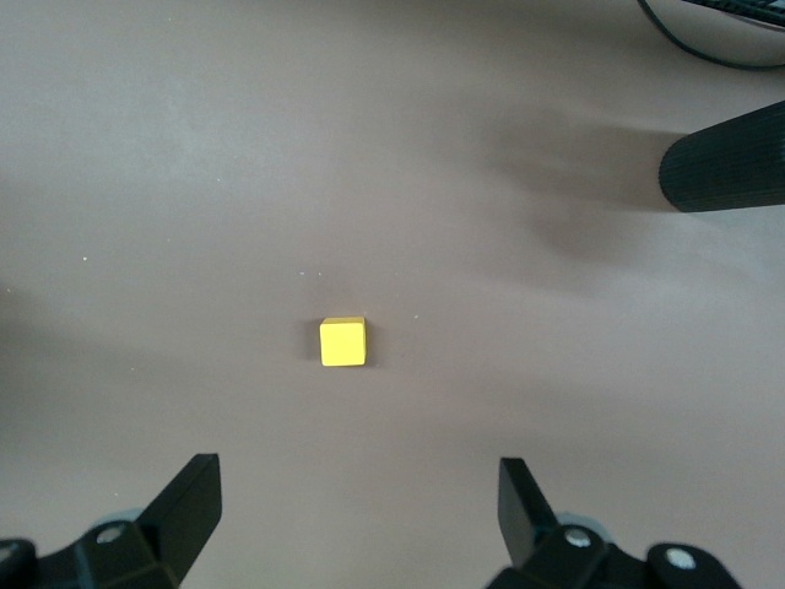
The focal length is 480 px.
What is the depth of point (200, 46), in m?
0.555
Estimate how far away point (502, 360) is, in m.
0.610
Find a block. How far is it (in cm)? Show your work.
Location: (342, 344)
Edges: (343, 318), (343, 366)
Size in pixels = 366 - 318 = 48 px
Real size: about 5.6 cm
Depth = focal length * real size / size in pixels = 480 * 5.6 / 48 = 56.0 cm
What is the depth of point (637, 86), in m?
0.575
